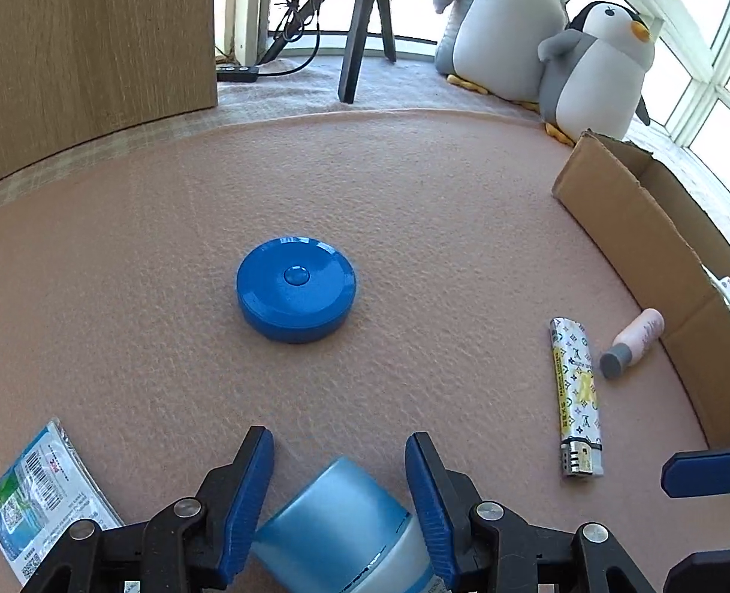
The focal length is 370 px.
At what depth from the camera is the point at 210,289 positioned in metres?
0.153

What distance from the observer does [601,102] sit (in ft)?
1.013

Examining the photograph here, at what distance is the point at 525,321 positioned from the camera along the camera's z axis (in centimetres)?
17.8

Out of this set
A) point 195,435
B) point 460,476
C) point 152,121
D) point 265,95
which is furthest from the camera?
point 265,95

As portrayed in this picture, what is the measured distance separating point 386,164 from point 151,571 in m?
0.245

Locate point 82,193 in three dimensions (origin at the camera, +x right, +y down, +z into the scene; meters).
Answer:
(-0.178, -0.073, 0.180)

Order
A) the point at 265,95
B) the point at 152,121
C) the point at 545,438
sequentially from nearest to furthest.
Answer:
the point at 545,438
the point at 152,121
the point at 265,95

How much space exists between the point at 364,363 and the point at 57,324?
0.144 meters

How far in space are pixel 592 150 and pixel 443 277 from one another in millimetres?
163

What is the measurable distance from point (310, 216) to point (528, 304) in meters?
0.125

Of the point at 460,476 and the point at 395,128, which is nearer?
the point at 460,476

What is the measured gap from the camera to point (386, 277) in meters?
0.176

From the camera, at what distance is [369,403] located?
135 millimetres

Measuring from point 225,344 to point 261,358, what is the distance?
0.053 ft

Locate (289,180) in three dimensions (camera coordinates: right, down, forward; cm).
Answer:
(-4.4, -7.0, 21.0)

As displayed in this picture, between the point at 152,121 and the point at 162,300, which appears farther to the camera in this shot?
the point at 152,121

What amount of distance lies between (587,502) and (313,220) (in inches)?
7.62

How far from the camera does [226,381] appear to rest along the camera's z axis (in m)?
0.129

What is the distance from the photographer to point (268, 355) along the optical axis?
14.0cm

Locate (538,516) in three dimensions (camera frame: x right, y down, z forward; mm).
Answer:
(73, 86, 118)

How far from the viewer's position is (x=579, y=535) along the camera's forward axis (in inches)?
2.29

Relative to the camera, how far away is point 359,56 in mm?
288

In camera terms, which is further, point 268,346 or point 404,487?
point 268,346
